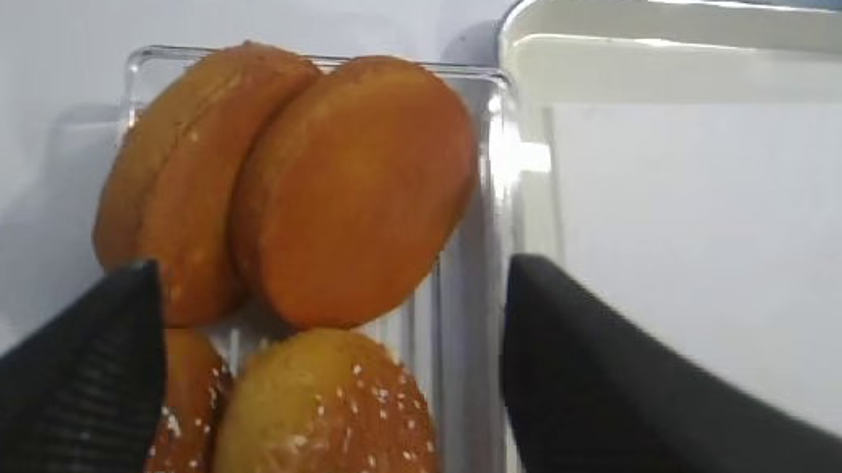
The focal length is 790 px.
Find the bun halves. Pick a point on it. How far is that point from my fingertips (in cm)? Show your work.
Where the fingertips would meet: at (332, 345), depth ~ 12.1 cm
Bun halves: at (355, 188), depth ~ 25.2 cm
Forward = object depth - fingertip depth = 25.2 - 12.1 = 13.1 cm
Right of the fingertips ~ 0.8 cm
Down from the fingertips ~ -2.0 cm
Distance = sqrt(forward**2 + right**2 + down**2) = sqrt(13.1**2 + 0.8**2 + (-2.0)**2) = 13.3 cm
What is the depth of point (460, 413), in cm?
29.3
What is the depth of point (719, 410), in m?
0.076
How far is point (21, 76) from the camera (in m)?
0.310
